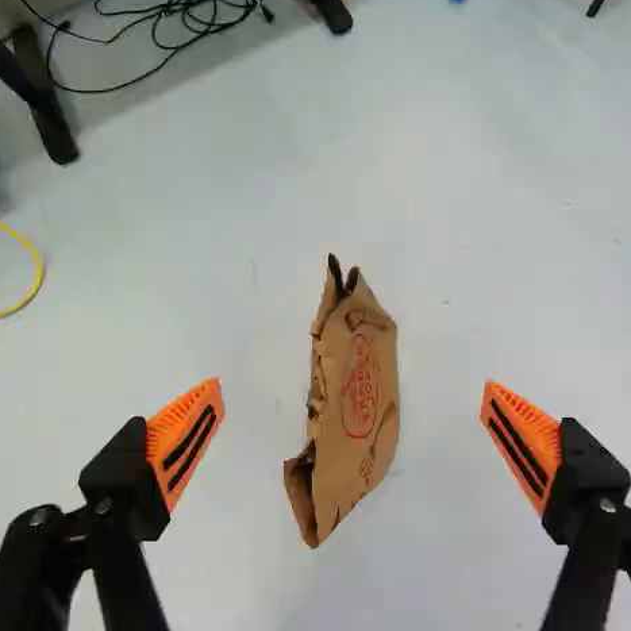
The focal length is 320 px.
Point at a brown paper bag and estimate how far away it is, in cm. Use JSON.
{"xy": [354, 401], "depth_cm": 54.1}
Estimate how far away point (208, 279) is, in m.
0.81
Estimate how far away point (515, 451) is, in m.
0.14
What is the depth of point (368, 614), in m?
0.65
